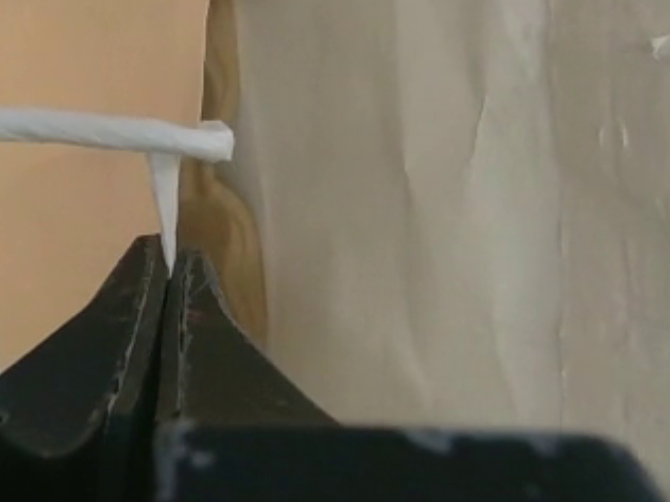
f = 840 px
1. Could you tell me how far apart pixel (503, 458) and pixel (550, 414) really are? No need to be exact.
approx. 235 mm
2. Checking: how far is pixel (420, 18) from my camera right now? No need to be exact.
approx. 267 mm
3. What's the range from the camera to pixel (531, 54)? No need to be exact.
approx. 244 mm
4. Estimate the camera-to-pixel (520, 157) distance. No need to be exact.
approx. 258 mm
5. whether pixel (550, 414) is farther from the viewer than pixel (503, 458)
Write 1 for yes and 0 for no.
1
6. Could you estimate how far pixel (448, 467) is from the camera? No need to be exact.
approx. 34 mm
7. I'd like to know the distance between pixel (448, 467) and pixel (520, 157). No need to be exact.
approx. 232 mm
